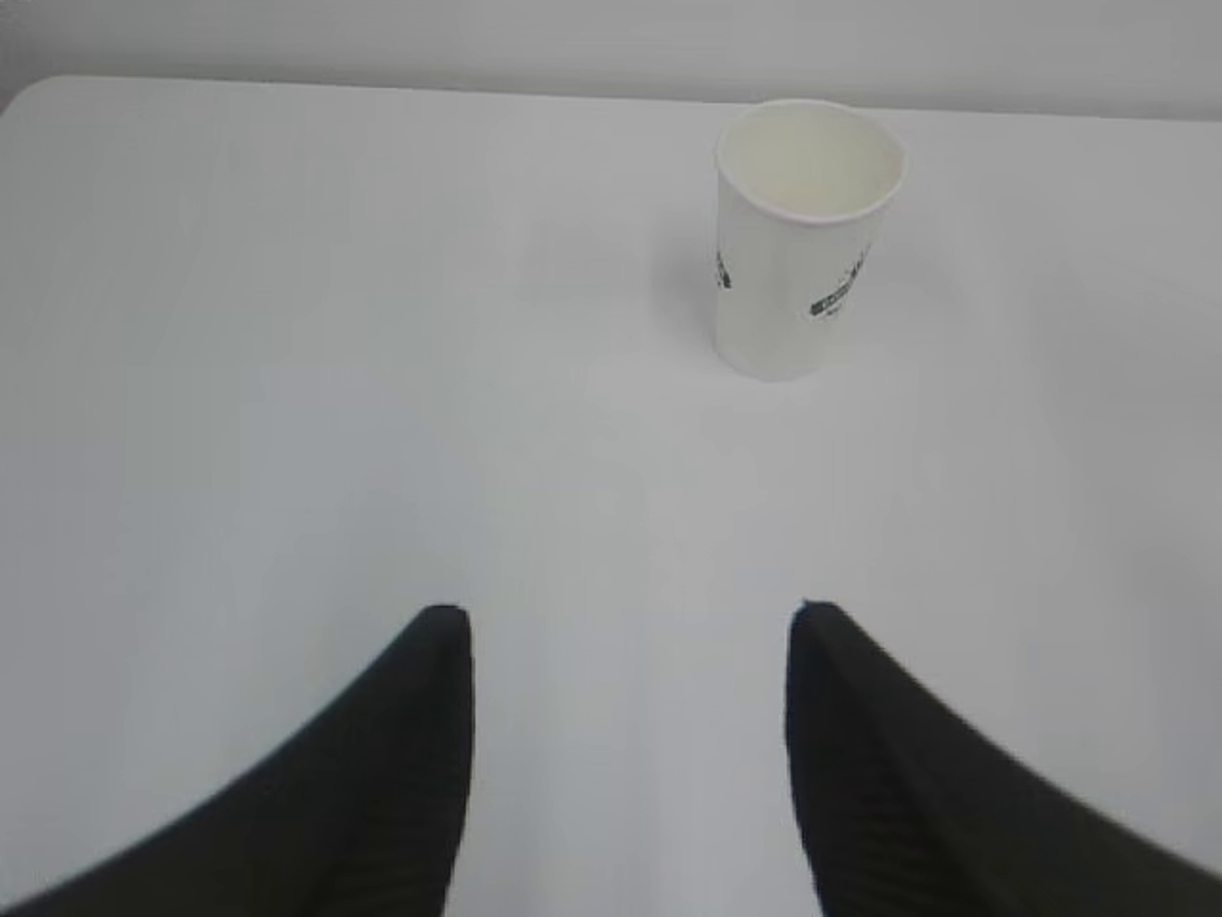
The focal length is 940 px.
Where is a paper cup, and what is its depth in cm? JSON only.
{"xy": [802, 241], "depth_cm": 39.7}
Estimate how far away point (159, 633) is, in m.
0.383
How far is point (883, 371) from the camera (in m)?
0.491
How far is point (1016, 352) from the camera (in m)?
0.503
